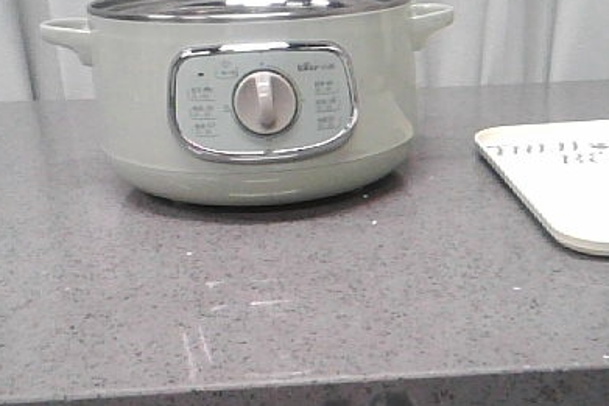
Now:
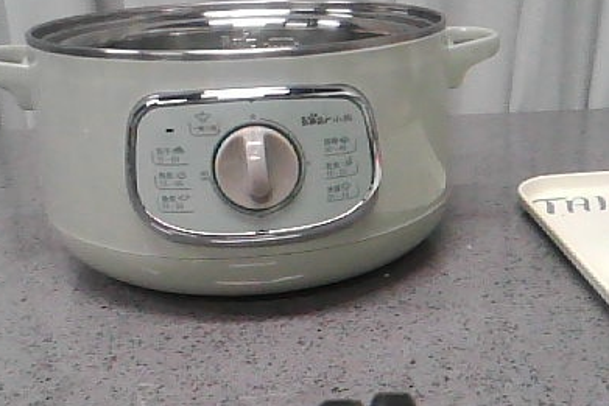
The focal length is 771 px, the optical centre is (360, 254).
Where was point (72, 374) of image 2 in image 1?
[130, 254]
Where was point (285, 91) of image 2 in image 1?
[286, 45]
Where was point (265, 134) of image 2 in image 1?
[271, 77]
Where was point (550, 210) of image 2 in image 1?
[499, 153]
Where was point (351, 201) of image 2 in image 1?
[335, 130]
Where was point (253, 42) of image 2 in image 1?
[259, 19]
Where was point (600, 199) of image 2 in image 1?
[541, 145]
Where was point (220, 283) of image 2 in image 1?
[237, 193]
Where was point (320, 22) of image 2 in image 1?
[313, 2]
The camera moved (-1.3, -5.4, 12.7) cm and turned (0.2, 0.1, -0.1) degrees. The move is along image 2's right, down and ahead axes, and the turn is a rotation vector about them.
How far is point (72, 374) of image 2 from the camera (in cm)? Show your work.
Same point in image 1: (130, 254)
Lens distortion: small
Without the rotation = (130, 254) rotated by (-0.2, -0.1, 0.1) degrees = (129, 256)
Shift in y = 256 - 374 = -118 px
Pixels from centre = 256 - 254 = 2 px
Depth = (focal length * move down - pixels from centre * move ahead) / shift = (771 * (-5.4) - 2 * 12.7) / (-118) = (-4163.4 - 25.4) / (-118) = -4188.8 / (-118) = 35.5 cm
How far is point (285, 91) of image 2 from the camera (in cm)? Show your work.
Same point in image 1: (286, 45)
Lens distortion: small
Without the rotation = (286, 45) rotated by (-0.2, -0.1, 0.1) degrees = (285, 48)
Shift in y = 48 - 91 = -43 px
Pixels from centre = 48 - 254 = -206 px
Depth = (focal length * move down - pixels from centre * move ahead) / shift = (771 * (-5.4) - (-206) * 12.7) / (-43) = (-4163.4 - (-2616.2)) / (-43) = -1547.2 / (-43) = 36.0 cm
